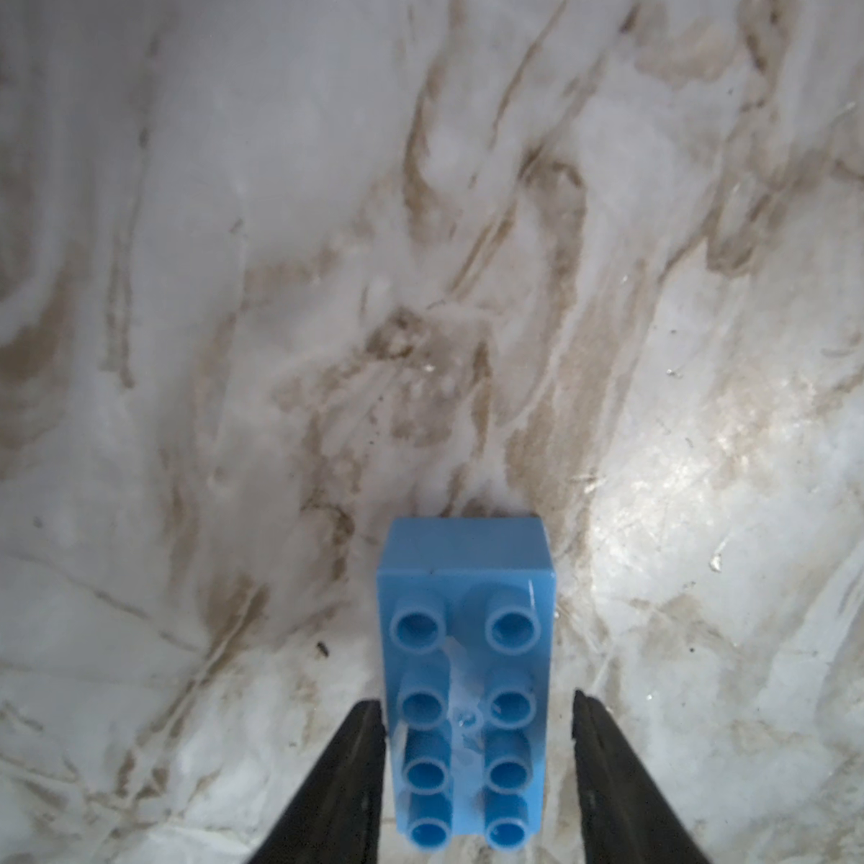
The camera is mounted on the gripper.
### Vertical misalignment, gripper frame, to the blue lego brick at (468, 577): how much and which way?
up by 0.032 m

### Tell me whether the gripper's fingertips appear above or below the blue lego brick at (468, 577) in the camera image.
below

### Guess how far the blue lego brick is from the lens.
0.084 m

